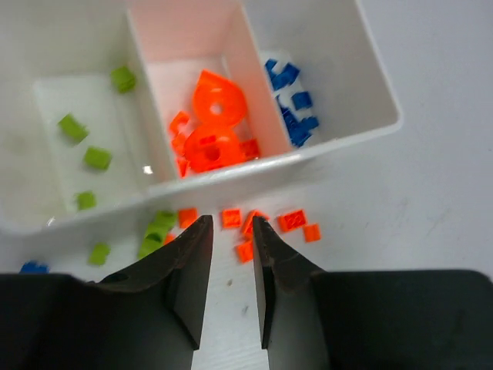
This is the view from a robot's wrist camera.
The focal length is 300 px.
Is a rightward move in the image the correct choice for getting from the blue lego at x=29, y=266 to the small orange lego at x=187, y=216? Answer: yes
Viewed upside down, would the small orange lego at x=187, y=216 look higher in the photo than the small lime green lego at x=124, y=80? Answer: yes
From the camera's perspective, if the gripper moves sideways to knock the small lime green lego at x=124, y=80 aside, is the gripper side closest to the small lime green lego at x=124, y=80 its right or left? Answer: left
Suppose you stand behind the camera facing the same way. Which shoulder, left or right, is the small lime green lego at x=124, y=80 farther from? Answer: right
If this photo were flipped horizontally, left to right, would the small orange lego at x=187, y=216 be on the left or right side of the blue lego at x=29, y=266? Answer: left
